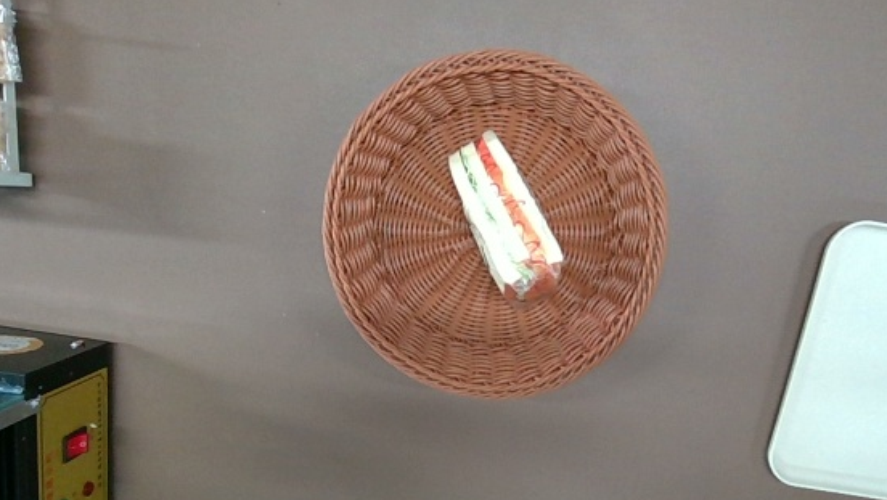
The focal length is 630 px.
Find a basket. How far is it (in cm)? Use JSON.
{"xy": [416, 291], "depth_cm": 58.5}
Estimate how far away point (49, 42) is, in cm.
56.0
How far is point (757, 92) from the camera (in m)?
0.553
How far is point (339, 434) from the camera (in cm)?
63.6
